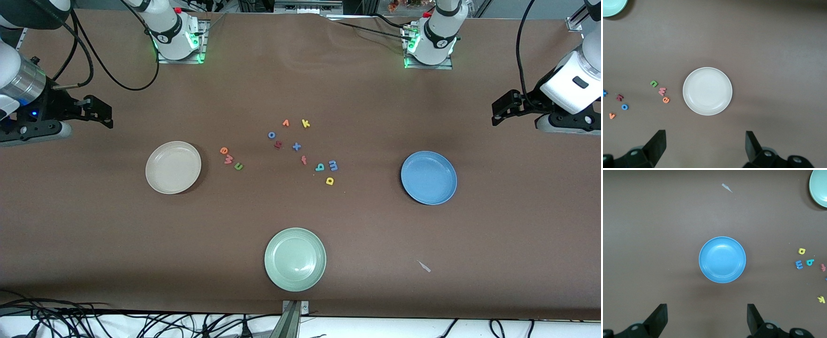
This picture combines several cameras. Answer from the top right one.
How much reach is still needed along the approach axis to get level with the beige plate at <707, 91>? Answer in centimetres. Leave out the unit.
40.2
